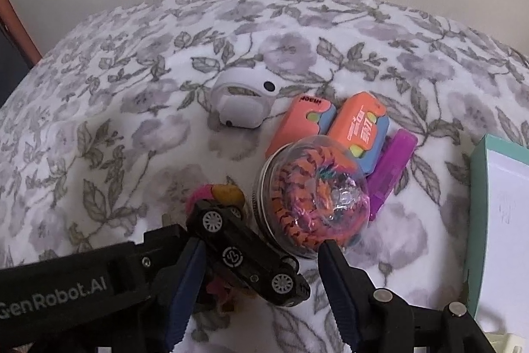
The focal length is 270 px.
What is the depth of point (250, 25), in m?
0.32
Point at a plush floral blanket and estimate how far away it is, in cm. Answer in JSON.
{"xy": [109, 133], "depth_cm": 25.9}
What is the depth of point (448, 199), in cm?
16.2
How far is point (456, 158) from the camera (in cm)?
17.5
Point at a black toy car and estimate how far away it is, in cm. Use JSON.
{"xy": [238, 254], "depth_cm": 11.8}
